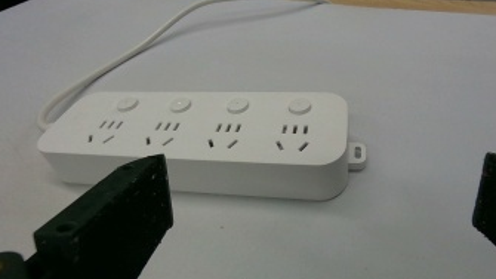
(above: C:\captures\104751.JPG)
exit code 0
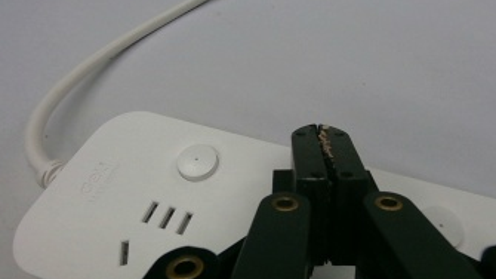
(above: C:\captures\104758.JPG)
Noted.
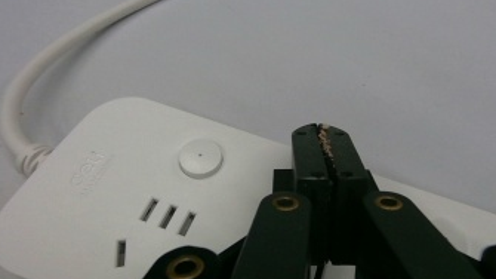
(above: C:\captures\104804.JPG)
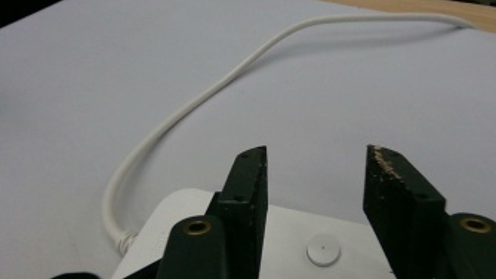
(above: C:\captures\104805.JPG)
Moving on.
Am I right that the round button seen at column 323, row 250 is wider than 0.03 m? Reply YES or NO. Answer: NO
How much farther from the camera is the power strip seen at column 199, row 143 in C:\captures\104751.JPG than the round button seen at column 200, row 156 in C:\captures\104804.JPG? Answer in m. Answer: 0.084 m
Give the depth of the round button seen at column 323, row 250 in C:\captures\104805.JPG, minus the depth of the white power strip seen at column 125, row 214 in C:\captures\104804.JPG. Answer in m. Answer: 0.045 m
